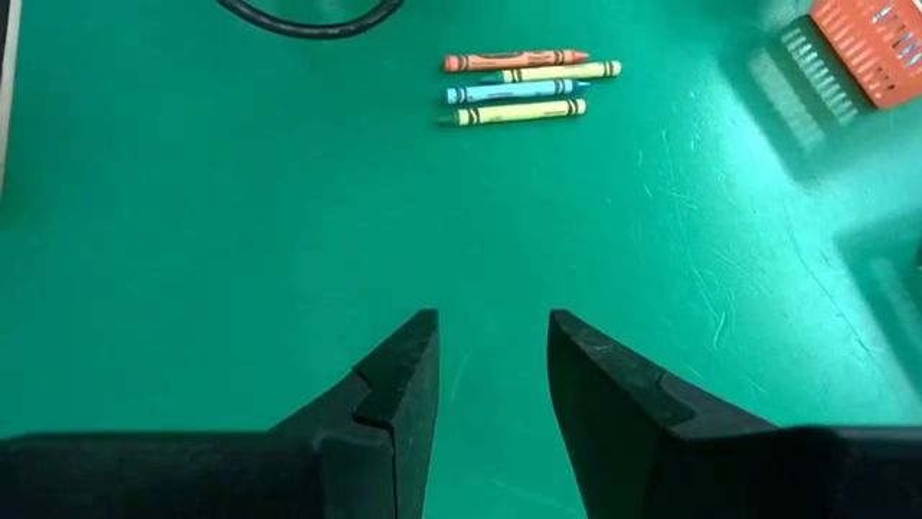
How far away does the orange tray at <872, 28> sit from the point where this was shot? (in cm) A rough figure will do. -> 30 cm
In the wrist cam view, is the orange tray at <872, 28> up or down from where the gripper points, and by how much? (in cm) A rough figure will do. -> 9 cm up
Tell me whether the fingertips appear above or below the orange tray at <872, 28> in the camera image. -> below
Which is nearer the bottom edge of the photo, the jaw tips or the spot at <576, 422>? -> the spot at <576, 422>
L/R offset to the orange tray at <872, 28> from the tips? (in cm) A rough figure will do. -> 26 cm to the right
